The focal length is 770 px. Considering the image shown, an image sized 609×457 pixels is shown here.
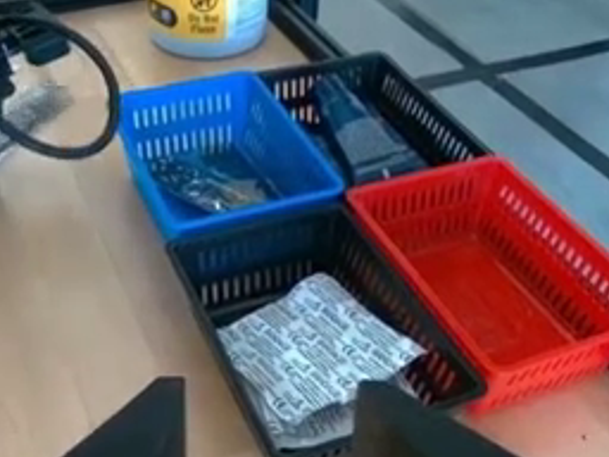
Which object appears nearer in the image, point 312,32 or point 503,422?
point 503,422

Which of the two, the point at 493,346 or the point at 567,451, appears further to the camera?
the point at 493,346

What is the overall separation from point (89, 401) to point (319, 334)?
5.15 inches

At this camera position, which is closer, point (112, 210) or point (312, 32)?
point (112, 210)

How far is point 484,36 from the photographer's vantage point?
2.616 m

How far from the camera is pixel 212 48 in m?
0.691

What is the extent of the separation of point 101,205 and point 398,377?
24.6 centimetres

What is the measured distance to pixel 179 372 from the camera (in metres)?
0.426

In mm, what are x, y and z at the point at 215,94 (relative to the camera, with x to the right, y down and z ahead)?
(-67, -97, 564)

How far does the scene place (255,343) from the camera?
1.384 feet

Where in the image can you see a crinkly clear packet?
[322,343]

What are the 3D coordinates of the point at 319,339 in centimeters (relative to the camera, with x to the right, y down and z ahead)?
(0.7, 6.0, 42.0)

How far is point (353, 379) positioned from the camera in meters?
0.392

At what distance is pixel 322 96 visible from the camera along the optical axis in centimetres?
56.6

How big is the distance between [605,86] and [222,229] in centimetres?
221.3

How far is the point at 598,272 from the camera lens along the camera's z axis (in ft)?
1.497

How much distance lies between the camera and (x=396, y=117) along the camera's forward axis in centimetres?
59.0

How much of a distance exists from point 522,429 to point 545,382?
2.9cm
